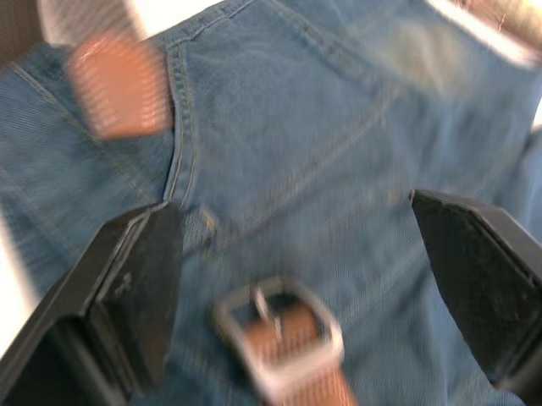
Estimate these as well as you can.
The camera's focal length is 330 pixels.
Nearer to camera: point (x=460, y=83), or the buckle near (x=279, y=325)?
The buckle near (x=279, y=325)
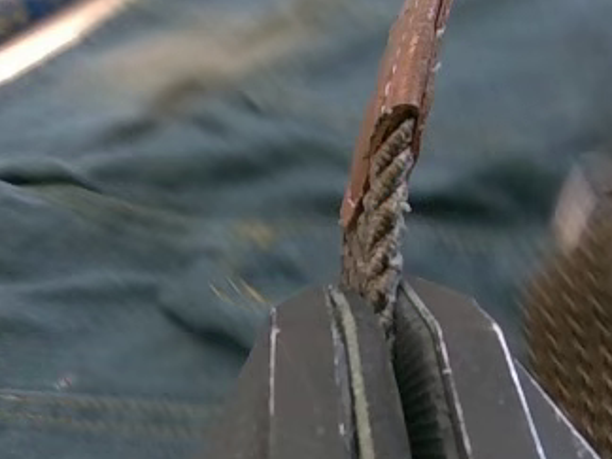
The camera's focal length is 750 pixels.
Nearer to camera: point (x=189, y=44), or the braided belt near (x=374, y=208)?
The braided belt near (x=374, y=208)
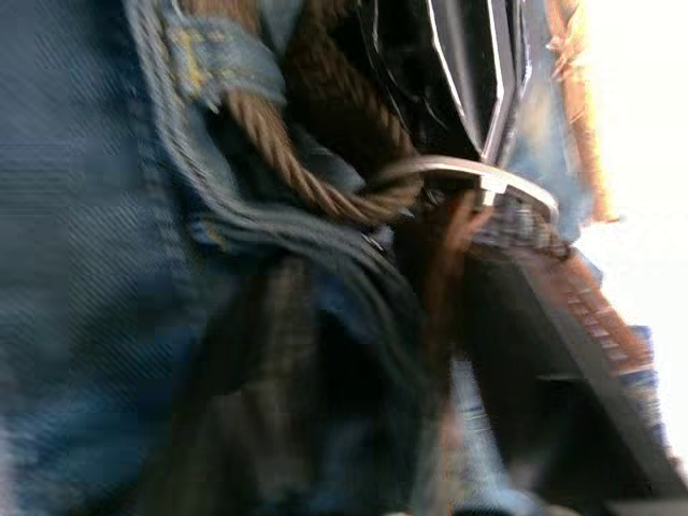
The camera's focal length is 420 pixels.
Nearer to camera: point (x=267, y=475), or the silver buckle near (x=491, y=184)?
Point (x=267, y=475)
